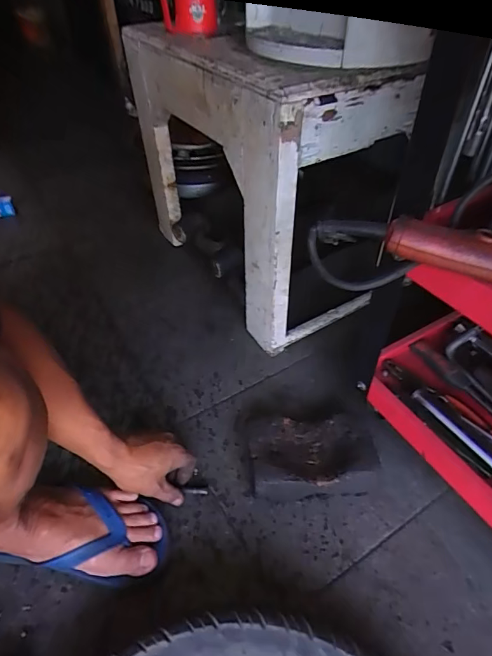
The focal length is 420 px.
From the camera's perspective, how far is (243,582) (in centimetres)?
50.2

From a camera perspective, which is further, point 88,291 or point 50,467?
point 88,291

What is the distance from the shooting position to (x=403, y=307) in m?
0.78

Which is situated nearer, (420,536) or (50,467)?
(420,536)

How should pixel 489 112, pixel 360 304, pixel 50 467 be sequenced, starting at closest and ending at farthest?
pixel 489 112 < pixel 50 467 < pixel 360 304

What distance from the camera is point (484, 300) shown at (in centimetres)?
37.3

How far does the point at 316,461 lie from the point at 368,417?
0.11 m

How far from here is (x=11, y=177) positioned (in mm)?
1299

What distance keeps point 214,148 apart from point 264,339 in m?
0.52

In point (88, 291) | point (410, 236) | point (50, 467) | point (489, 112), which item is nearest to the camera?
point (410, 236)

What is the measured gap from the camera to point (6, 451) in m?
0.22

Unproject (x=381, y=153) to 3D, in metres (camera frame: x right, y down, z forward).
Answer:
(0.226, -0.290, 0.695)

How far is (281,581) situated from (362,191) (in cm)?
67.3

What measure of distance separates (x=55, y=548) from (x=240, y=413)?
301mm

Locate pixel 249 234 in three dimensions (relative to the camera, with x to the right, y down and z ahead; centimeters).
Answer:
(0.5, -14.4, 64.1)

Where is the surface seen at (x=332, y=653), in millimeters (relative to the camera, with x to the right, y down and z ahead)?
(80, 301, 387)

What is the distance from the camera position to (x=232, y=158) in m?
0.58

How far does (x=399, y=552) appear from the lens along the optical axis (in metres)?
0.53

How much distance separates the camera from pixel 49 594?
0.50 meters

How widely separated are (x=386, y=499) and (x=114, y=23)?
6.012 ft

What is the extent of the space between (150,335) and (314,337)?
1.014ft

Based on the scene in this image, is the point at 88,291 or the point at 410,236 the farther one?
the point at 88,291

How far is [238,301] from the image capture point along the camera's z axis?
785 mm
